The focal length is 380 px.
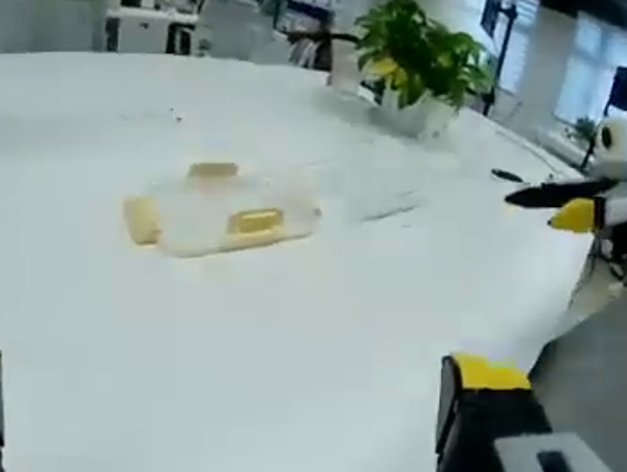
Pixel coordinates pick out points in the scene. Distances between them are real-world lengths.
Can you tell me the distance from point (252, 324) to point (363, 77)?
1.017 m

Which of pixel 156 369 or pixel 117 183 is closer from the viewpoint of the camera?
pixel 156 369

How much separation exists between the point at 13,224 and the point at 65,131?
0.744 ft

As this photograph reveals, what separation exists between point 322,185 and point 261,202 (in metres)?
0.126

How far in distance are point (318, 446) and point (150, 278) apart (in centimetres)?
17.8

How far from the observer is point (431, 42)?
2.534 ft

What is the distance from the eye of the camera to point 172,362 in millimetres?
222

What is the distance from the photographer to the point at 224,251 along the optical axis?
13.01 inches

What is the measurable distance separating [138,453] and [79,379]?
59mm

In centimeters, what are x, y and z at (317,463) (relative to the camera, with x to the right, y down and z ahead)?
(1.0, 13.5, 19.5)

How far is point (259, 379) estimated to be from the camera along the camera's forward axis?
234 mm

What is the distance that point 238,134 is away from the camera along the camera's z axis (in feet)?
1.876

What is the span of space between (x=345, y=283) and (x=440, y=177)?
425 millimetres

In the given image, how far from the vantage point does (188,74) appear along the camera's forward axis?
33.69 inches

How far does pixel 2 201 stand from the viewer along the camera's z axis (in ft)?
0.890

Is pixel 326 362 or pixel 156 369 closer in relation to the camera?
pixel 156 369

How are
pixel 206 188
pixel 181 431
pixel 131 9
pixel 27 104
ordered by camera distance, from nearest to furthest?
pixel 181 431
pixel 206 188
pixel 27 104
pixel 131 9

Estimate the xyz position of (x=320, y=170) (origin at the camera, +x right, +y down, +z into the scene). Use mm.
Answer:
(11, -94, 543)

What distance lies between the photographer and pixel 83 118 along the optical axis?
0.469 metres

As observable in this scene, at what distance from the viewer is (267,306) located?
0.959 feet

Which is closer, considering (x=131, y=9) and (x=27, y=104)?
(x=27, y=104)

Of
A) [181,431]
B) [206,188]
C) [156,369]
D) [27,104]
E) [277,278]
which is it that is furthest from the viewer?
[27,104]

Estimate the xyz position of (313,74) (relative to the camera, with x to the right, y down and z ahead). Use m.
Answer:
(0.017, -0.593, 1.312)
